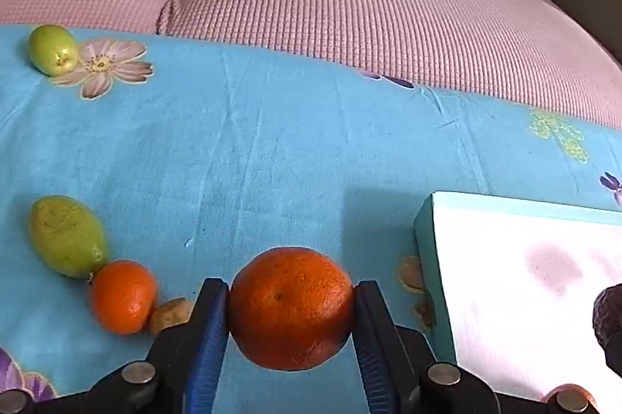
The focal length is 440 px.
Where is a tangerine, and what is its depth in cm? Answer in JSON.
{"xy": [291, 298], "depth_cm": 10.5}
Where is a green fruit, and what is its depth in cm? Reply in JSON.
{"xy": [67, 235], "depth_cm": 19.7}
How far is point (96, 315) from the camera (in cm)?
18.4
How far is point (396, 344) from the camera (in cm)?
8.4
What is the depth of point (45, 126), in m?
0.270
